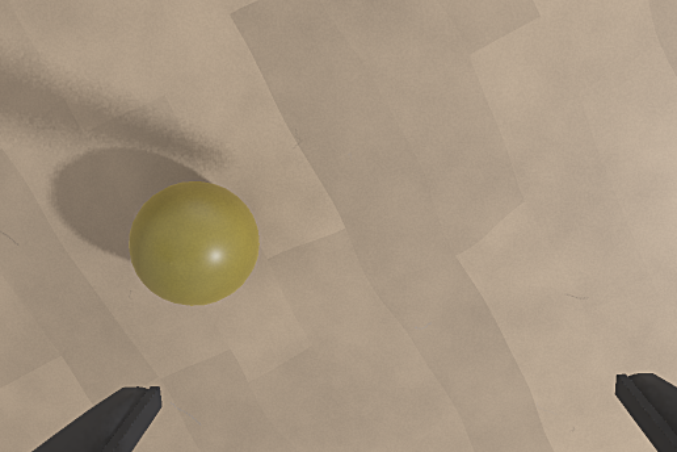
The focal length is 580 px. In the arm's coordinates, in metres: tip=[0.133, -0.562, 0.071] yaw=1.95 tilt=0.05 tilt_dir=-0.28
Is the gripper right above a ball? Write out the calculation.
Ball: pixel (193, 243)
Spot straight below the gripper: (392, 243)
Gap right in the image ≈ -0.066 m
Gap up in the image ≈ 0.016 m
Image right, in the arm's axes = (cos(yaw), sin(yaw)) = (cos(1.95), sin(1.95)) = (-0.370, 0.929)
Image up, in the arm's axes = (-sin(yaw), cos(yaw)) = (-0.929, -0.370)
Move = gap right · image right + gap up · image up = -0.066 · (-0.370, 0.929) + 0.016 · (-0.929, -0.370) = (0.010, -0.067) m
Goal = tip + move = (0.133, -0.562) + (0.010, -0.067) = (0.143, -0.629) m
Length of the move = √(0.010² + (-0.067)²) = 0.068 m
Lined up (within 0.02 m)? 0.068 ≥ 0.02, so no
